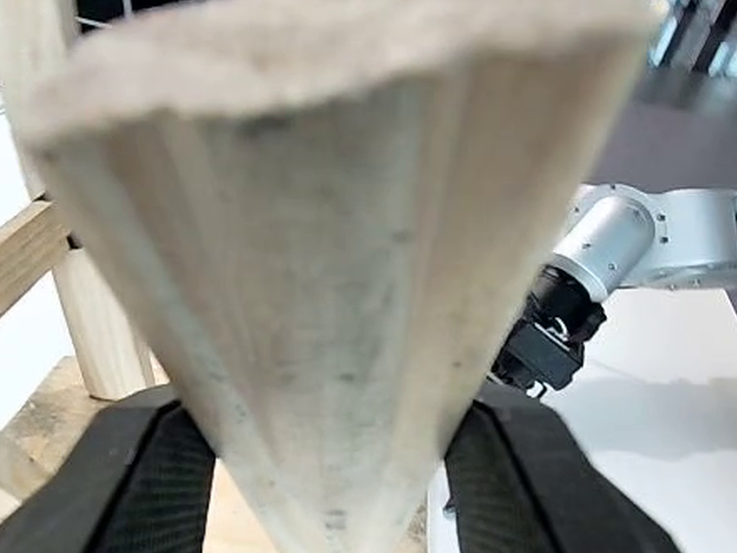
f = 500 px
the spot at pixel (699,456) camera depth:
0.352 metres.
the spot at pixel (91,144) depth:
0.044 metres.
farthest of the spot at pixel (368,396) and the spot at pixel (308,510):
The spot at pixel (308,510).
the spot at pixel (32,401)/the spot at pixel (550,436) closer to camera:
The spot at pixel (550,436).
